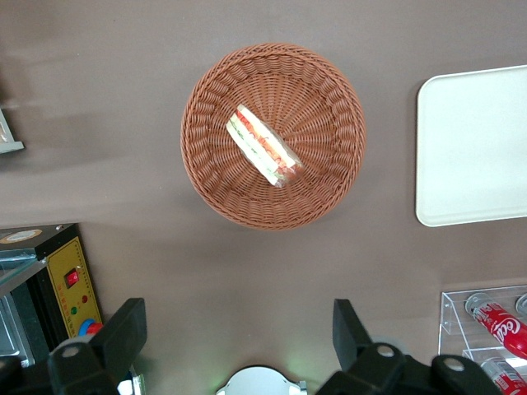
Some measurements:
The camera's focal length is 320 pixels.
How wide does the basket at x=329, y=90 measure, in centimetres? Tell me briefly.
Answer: The basket at x=329, y=90 is roughly 29.1 centimetres across.
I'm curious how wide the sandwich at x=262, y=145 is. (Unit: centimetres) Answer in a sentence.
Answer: A grasp on the sandwich at x=262, y=145 requires a jaw opening of about 5.4 centimetres.
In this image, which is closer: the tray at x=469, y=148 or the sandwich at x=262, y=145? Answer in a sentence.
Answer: Comparing how far the tray at x=469, y=148 and the sandwich at x=262, y=145 are from the camera, the nearer is the sandwich.
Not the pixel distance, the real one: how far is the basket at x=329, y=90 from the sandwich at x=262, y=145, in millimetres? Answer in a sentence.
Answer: The distance from the basket at x=329, y=90 to the sandwich at x=262, y=145 is 147 millimetres.
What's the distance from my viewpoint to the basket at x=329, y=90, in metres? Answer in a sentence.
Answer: Seen from the camera, the basket at x=329, y=90 lies at a depth of 0.504 metres.
